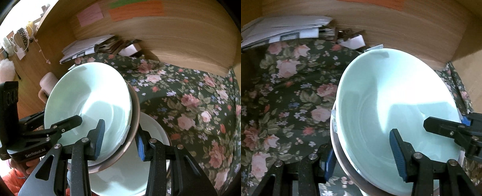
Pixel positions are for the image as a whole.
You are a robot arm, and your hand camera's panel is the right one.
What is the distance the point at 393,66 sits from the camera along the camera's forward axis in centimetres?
13.9

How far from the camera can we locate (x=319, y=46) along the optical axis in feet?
0.821

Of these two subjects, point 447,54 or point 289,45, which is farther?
point 447,54

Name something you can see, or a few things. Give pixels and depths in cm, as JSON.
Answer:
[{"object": "brown bowl", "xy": [350, 174], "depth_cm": 7.2}, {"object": "floral cloth", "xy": [286, 102], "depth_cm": 24.1}, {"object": "pale green bowl", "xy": [382, 102], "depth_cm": 14.4}]

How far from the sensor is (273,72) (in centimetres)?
23.7

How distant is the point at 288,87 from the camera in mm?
268

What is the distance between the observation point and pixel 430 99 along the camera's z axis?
0.481 feet

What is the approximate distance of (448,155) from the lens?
0.341ft

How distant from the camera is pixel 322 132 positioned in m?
0.211

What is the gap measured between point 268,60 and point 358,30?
0.280 metres

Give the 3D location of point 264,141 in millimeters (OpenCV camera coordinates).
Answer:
(-188, 82, 168)

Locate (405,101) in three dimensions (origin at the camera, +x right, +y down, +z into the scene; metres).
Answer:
(0.059, 0.004, 0.154)

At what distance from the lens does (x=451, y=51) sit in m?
0.411

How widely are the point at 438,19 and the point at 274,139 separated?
59.5cm

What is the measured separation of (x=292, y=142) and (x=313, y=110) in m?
0.084

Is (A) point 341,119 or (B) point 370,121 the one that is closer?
(A) point 341,119

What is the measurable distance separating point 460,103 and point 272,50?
0.592 meters
